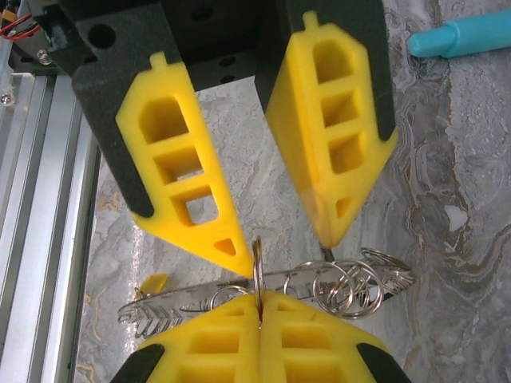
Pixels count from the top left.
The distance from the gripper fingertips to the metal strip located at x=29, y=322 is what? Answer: about 21.6 centimetres
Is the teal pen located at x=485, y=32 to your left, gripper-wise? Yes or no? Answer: no
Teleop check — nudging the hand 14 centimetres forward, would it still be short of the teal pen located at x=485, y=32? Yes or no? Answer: yes
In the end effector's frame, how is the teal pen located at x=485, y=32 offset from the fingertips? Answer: 20.6 centimetres right; 8.3 centimetres up; 24.3 centimetres forward
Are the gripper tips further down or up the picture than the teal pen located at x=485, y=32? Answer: down
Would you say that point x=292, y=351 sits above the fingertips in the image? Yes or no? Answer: no
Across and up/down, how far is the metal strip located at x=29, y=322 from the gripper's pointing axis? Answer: 16.3 centimetres left; 10.7 centimetres down
